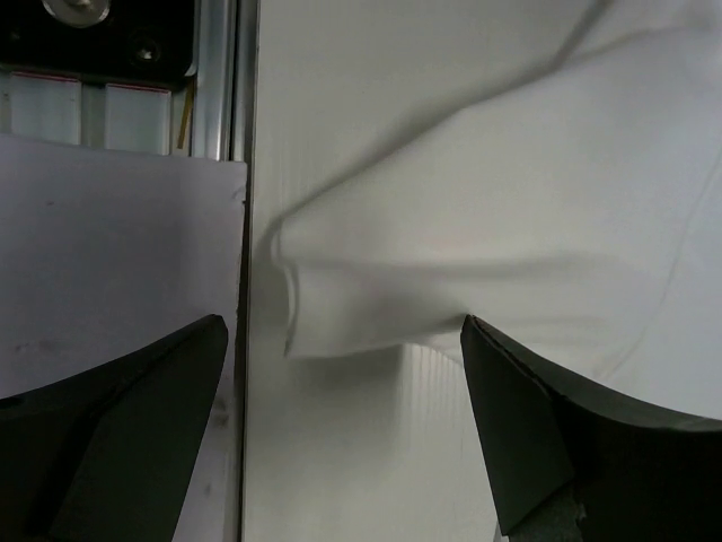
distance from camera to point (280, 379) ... 174 millimetres
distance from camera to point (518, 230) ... 182 millimetres
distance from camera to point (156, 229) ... 156 millimetres
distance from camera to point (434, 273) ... 179 millimetres
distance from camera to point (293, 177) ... 165 millimetres
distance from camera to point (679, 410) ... 207 millimetres
